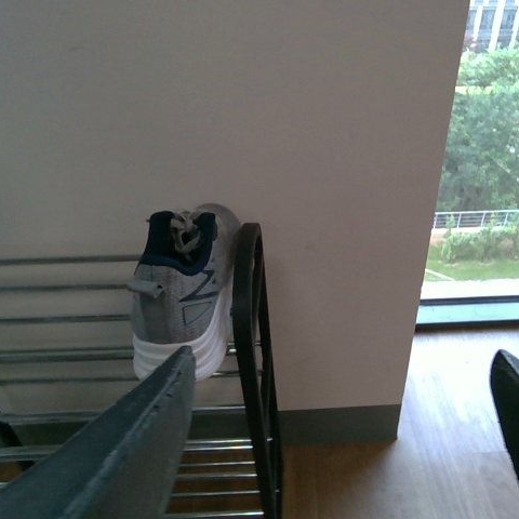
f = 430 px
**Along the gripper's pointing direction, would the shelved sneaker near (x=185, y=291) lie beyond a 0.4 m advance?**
No

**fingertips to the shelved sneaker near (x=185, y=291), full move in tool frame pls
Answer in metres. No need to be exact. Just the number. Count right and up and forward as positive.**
(-0.11, -0.12, 0.21)

